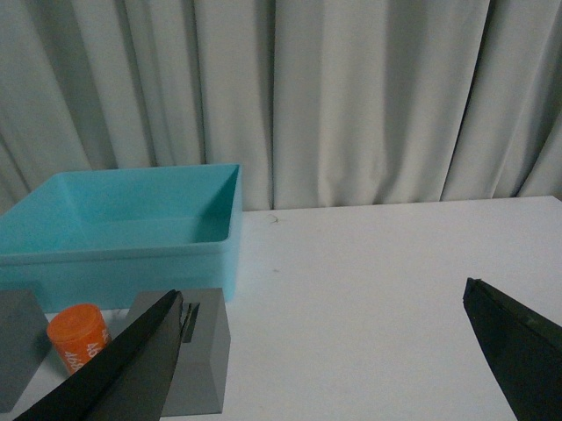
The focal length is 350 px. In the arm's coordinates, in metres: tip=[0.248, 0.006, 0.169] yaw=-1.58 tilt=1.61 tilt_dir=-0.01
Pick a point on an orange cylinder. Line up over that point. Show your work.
Orange cylinder: pixel (80, 337)
Where the gripper would land: below the picture
Offset right in the picture ≈ -0.201 m
Offset up in the picture ≈ 0.152 m
Picture right, in the arm's axes = (cos(yaw), sin(yaw)) = (cos(-1.58), sin(-1.58)) = (-0.009, -1.000)
Picture up, in the arm's axes = (-sin(yaw), cos(yaw)) = (1.000, -0.009)
Move = offset right × picture right + offset up × picture up = -0.201 × (-0.009, -1.000) + 0.152 × (1.000, -0.009) = (0.154, 0.200) m
Goal = tip + move = (0.248, 0.006) + (0.154, 0.200) = (0.402, 0.206) m
Distance to move = √(0.154² + 0.200²) = 0.252 m
Lined up already (within 0.02 m)? 0.252 ≥ 0.02, so no
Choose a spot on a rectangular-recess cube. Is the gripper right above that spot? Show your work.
Rectangular-recess cube: pixel (198, 360)
Where the gripper would land: below the picture
Offset right in the picture ≈ -0.084 m
Offset up in the picture ≈ 0.123 m
Picture right, in the arm's axes = (cos(yaw), sin(yaw)) = (cos(-1.58), sin(-1.58)) = (-0.009, -1.000)
Picture up, in the arm's axes = (-sin(yaw), cos(yaw)) = (1.000, -0.009)
Move = offset right × picture right + offset up × picture up = -0.084 × (-0.009, -1.000) + 0.123 × (1.000, -0.009) = (0.124, 0.083) m
Goal = tip + move = (0.248, 0.006) + (0.124, 0.083) = (0.372, 0.089) m
Distance to move = √(0.124² + 0.083²) = 0.149 m
Lined up (within 0.02 m)? 0.149 ≥ 0.02, so no
